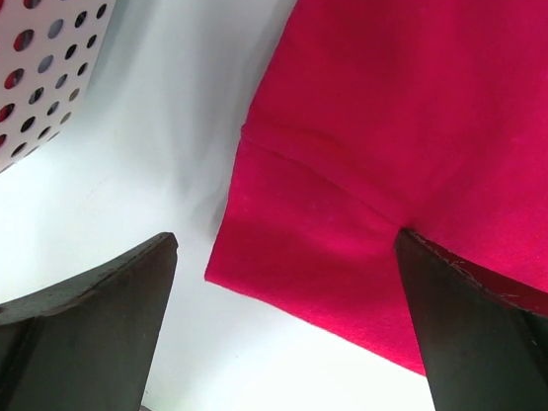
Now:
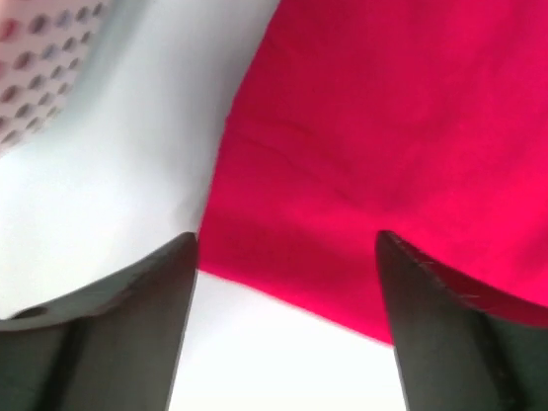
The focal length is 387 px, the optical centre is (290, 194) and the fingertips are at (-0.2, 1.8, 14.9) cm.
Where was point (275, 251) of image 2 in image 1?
[296, 267]
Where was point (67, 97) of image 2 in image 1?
[82, 100]
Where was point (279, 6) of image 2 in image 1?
[299, 3]
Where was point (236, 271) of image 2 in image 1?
[252, 285]
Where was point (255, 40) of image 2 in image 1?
[273, 40]
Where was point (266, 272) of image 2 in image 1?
[285, 288]
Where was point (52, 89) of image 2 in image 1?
[61, 97]
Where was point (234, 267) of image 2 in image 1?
[250, 281]
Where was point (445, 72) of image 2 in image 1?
[498, 76]
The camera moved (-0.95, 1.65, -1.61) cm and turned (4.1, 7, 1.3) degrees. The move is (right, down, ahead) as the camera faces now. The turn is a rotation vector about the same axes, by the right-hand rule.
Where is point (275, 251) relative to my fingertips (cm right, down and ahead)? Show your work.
In image 1: (296, 267)
Lens distortion: small
Without the rotation = (296, 267) rotated by (-4.1, -7, -1.3) degrees = (250, 297)
Disparity in y = 297 - 251 = 46 px
Pixels from centre = 297 - 194 = 103 px
Depth = (focal length * move down - pixels from centre * move ahead) / disparity = (387 * 1.65 - 103 * (-1.61)) / 46 = (638.55 - (-165.83)) / 46 = 804.38 / 46 = 17.5 cm
Right of the camera = (x - centre x) * depth / focal length = (275 - 290) * 17.5 / 387 = -0.7 cm
Down from the camera = (y - centre y) * depth / focal length = (251 - 194) * 17.5 / 387 = 2.6 cm
Offset = (right, down, depth) - fingertips = (-0.7, 2.6, 17.5) - (-0.2, 1.8, 14.9) = (-0.5, 0.8, 2.6) cm
Between the fingers? no
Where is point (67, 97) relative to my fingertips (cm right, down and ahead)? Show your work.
In image 1: (82, 100)
Lens distortion: small
Without the rotation = (82, 100) rotated by (-4.1, -7, -1.3) degrees = (18, 128)
Disparity in x = 18 - 67 = -49 px
Pixels from centre = 18 - 290 = -272 px
Depth = (focal length * move right - pixels from centre * move ahead) / disparity = (387 * (-0.95) - (-272) * (-1.61)) / (-49) = (-367.65 - 437.92) / (-49) = -805.57 / (-49) = 16.4 cm
Right of the camera ≈ -9.6 cm
Down from the camera ≈ -4.2 cm
Offset = (right, down, depth) - fingertips = (-9.6, -4.2, 16.4) - (-0.2, 1.8, 14.9) = (-9.4, -6.0, 1.5) cm
Between the fingers? no
